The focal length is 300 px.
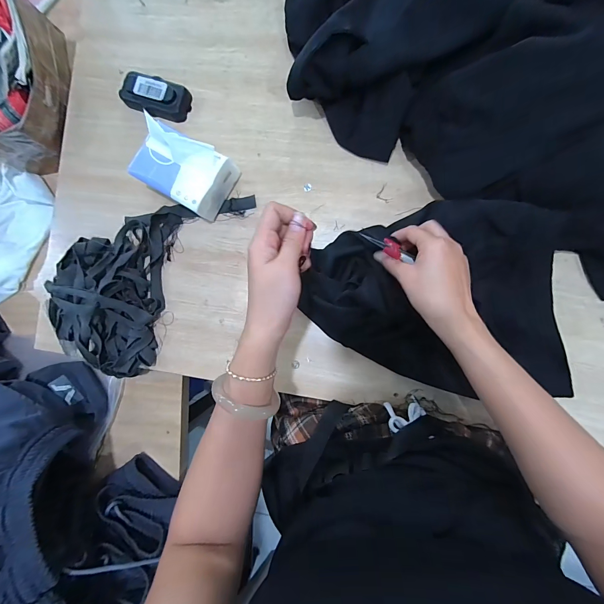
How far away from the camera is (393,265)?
1.137ft

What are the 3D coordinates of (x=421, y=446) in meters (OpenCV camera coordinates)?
(0.136, 0.164, 0.344)

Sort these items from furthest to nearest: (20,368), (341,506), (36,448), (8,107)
(20,368) > (8,107) > (36,448) > (341,506)

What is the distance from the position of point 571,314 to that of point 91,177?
71.8 centimetres

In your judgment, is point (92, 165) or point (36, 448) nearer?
point (36, 448)

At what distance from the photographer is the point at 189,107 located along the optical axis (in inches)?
18.34

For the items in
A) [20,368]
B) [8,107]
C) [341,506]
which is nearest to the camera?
[341,506]

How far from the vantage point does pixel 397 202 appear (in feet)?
1.392

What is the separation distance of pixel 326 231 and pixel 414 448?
0.298 metres

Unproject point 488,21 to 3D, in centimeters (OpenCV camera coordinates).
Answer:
(19.2, -28.9, 31.2)

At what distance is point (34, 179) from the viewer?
1.731 ft

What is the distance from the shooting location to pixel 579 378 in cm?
37.9

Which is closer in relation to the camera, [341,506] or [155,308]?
[341,506]

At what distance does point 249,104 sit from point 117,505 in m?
0.623

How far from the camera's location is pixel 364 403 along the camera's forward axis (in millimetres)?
413

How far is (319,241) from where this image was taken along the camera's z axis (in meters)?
0.437

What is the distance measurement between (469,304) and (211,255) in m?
0.350

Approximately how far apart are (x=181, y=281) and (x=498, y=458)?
474 millimetres

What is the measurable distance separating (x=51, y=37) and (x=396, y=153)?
601mm

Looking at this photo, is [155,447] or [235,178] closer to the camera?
[235,178]

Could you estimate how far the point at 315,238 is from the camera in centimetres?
43.8

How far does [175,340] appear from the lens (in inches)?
18.20

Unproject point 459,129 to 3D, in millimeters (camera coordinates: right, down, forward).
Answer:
(178, -195, 342)
